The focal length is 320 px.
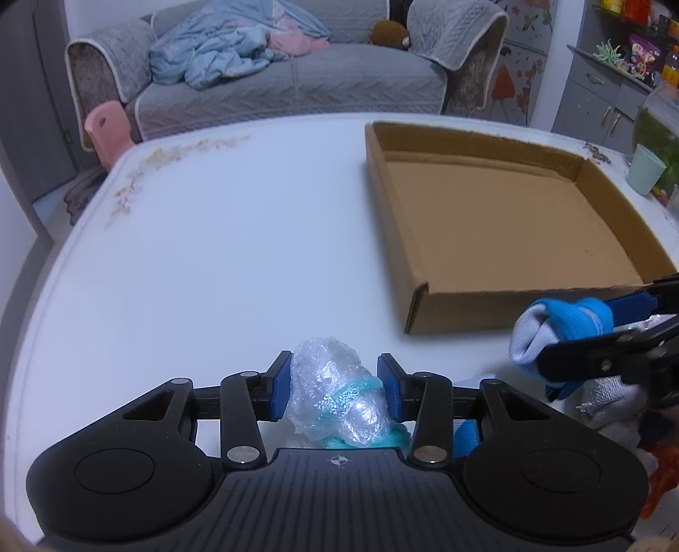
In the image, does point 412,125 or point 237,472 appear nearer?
point 237,472

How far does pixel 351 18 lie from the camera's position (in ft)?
3.66

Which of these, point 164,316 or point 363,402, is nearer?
point 363,402

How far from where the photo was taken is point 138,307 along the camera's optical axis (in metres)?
0.22

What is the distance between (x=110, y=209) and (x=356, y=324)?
32.7cm

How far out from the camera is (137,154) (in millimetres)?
386

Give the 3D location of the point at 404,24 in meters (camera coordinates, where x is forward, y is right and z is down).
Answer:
(1.103, 0.307, -1.255)

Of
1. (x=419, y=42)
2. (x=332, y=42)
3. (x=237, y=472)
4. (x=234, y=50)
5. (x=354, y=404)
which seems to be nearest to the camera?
(x=237, y=472)

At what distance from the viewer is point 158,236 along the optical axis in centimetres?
27.4

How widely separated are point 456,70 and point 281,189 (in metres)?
1.09

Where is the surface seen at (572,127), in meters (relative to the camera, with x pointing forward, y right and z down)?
(1.095, 1.140, -0.786)

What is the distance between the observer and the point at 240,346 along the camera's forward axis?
207 millimetres

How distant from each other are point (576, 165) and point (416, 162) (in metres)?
0.24

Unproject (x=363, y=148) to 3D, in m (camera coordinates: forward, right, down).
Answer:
(0.373, 0.029, -0.176)

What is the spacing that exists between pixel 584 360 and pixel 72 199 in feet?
6.17

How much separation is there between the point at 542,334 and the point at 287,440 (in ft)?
0.48

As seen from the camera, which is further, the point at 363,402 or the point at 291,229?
the point at 291,229

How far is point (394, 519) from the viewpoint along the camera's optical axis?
0.142ft

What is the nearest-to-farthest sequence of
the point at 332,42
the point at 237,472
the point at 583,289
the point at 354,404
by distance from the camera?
1. the point at 237,472
2. the point at 354,404
3. the point at 583,289
4. the point at 332,42

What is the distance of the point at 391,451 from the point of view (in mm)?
63

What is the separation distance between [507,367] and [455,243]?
0.12 meters

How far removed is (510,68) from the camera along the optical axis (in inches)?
43.27

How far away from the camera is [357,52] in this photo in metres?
1.05
